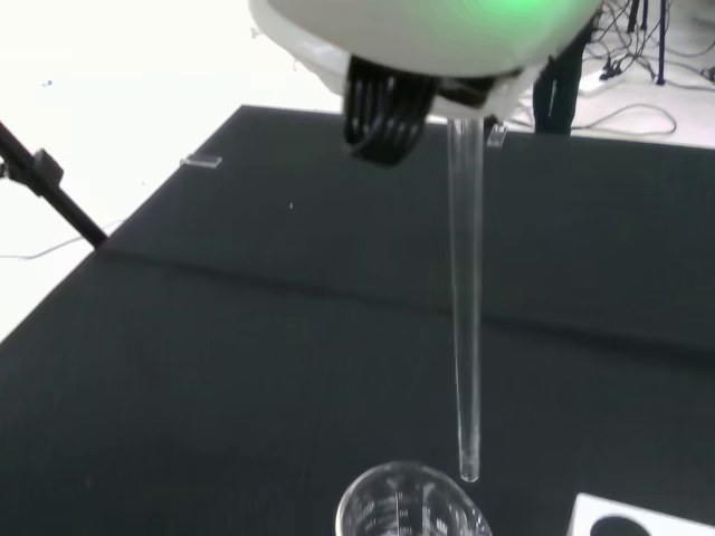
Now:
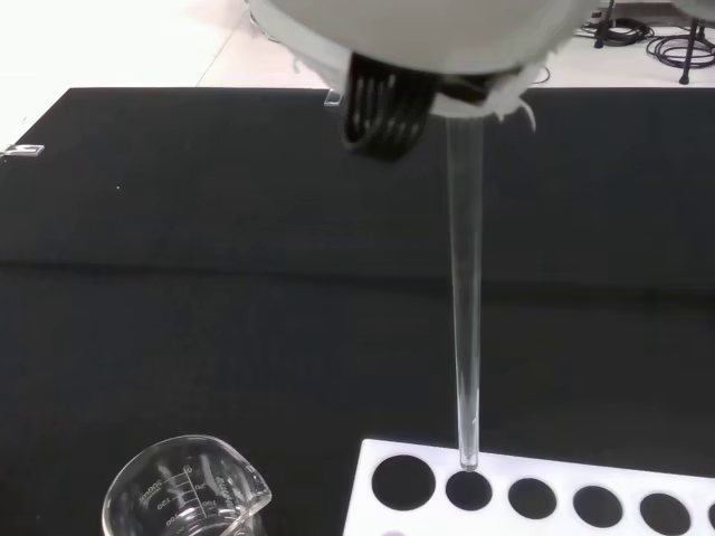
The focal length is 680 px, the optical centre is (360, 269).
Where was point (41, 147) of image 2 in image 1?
[219, 160]
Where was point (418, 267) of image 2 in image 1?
[590, 320]
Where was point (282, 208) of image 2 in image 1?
[447, 243]
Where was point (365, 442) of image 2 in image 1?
[580, 497]
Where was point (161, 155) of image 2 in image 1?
[329, 179]
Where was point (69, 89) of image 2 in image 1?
[241, 106]
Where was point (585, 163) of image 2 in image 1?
out of view
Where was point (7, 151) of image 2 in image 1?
[187, 160]
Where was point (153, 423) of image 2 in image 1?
[334, 440]
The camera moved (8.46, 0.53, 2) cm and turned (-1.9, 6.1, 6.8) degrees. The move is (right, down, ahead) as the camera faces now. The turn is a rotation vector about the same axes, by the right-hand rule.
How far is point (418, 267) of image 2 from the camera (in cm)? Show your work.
Match in image 1: (590, 320)
Lens distortion: small
Without the rotation = (590, 320) rotated by (1.9, -6.1, -6.8) degrees = (515, 274)
Disparity in x = 515 - 418 = 97 px
Pixels from centre = 515 - 360 = 155 px
Depth = (focal length * move right - pixels from centre * move ahead) / disparity = (680 * 8.46 - 155 * 2) / 97 = (5752.8 - 310) / 97 = 5442.8 / 97 = 56.1 cm
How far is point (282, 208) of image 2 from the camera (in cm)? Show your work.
Match in image 1: (447, 243)
Lens distortion: small
Without the rotation = (447, 243) rotated by (1.9, -6.1, -6.8) degrees = (369, 215)
Disparity in x = 369 - 282 = 87 px
Pixels from centre = 369 - 360 = 9 px
Depth = (focal length * move right - pixels from centre * move ahead) / disparity = (680 * 8.46 - 9 * 2) / 87 = (5752.8 - 18) / 87 = 5734.8 / 87 = 65.9 cm
